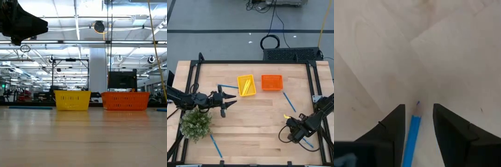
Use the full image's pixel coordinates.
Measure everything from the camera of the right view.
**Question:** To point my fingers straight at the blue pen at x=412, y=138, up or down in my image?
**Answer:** In the picture, down.

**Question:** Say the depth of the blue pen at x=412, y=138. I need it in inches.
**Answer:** It's 4.7 in away.

